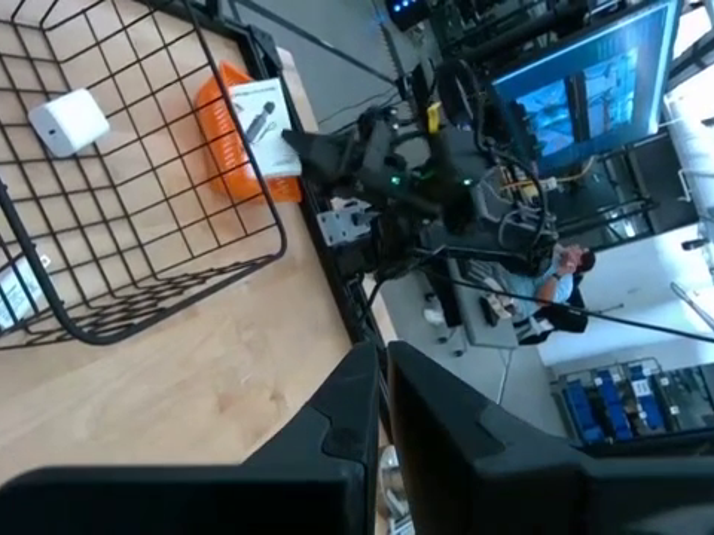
From pixel x=219, y=324, how far is pixel x=145, y=213 (cm)?
Answer:
Approximately 13.1 cm
Is pixel x=622, y=45 nearer to the camera than pixel x=219, y=324, or the other way round?
Answer:
Pixel x=219, y=324
Estimate depth: pixel x=640, y=54. (Unit: cm)
Answer:
Approximately 125.5 cm
Where along the depth axis is pixel x=220, y=349, counting from the camera (cm)?
Answer:
Approximately 47.4 cm
